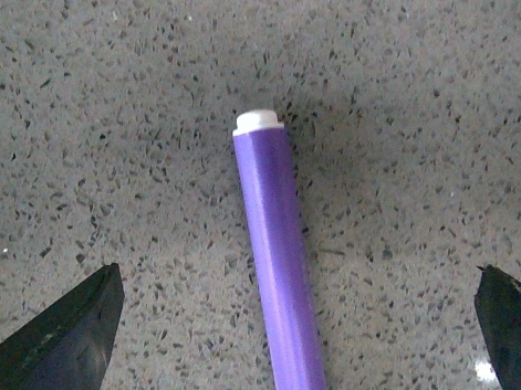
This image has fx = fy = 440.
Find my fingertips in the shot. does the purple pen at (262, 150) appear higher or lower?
higher
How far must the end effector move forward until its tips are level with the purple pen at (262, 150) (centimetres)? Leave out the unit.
3.8
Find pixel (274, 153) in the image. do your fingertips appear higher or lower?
lower
